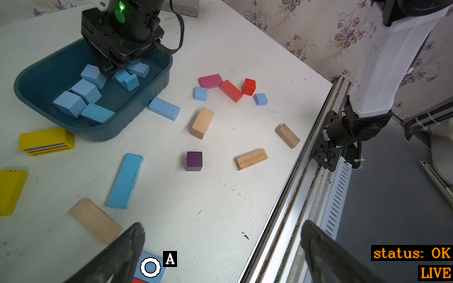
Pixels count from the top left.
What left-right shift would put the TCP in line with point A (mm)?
109 millimeters left or so.
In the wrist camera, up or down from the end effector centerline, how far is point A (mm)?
Move 178 millimeters down.
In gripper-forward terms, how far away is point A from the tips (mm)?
I'd say 68 millimeters.
